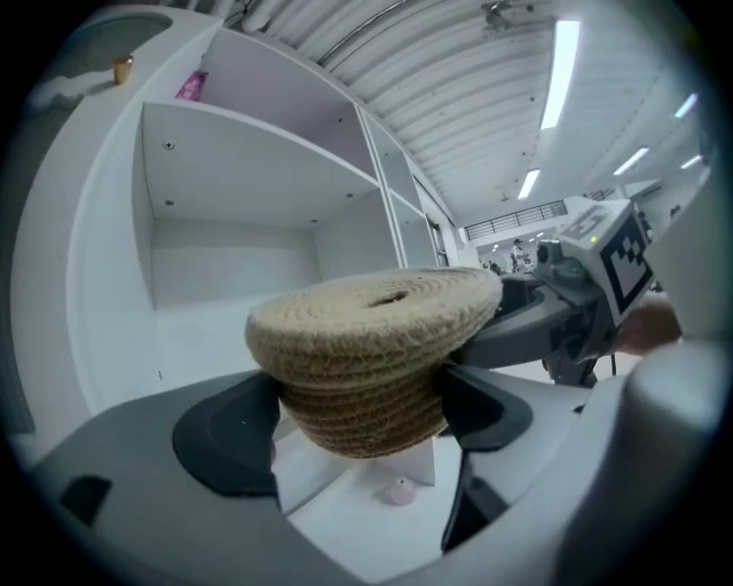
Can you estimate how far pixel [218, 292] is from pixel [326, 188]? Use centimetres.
29 cm
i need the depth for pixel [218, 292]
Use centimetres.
28 cm
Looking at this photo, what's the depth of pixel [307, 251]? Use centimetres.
45 cm
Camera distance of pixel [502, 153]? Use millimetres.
1777 mm
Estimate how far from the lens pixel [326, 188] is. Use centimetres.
30 cm
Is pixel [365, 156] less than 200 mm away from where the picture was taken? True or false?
false
